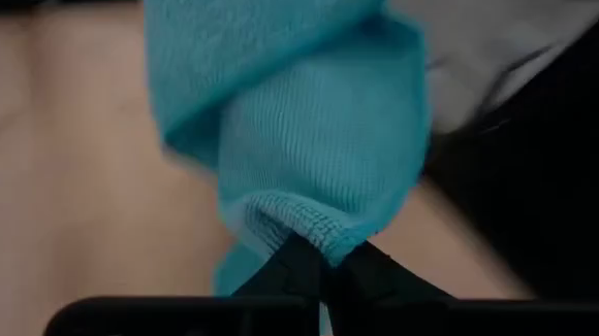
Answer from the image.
Input: Please determine whether the point at [313, 133] is closer to the camera than the point at [445, 208].
1) No 2) Yes
Output: 2
Input: distance from camera to the point at [143, 263]?
1) 12.2 cm 2) 24.5 cm
Output: 2
Input: If you measured straight from the point at [313, 133] to the point at [161, 232] with a ruler, what would you get?
1) 34.6 cm 2) 19.8 cm 3) 11.4 cm
Output: 2
Input: Camera-to-point at [92, 34] range?
1) 24.1 cm 2) 13.9 cm 3) 8.0 cm 4) 41.9 cm
Output: 4
Input: i need the depth for the point at [441, 163]
1) 34.6 cm 2) 9.0 cm 3) 14.1 cm 4) 22.1 cm
Output: 1
Input: What is the depth value of the point at [161, 232]?
1) 8.2 cm 2) 4.6 cm 3) 26.3 cm 4) 14.7 cm
Output: 3
Input: distance between the point at [92, 34] and the point at [360, 82]?
1) 25.9 cm 2) 43.2 cm
Output: 2
Input: Camera distance of the point at [360, 82]?
1) 12.4 cm 2) 18.0 cm
Output: 1
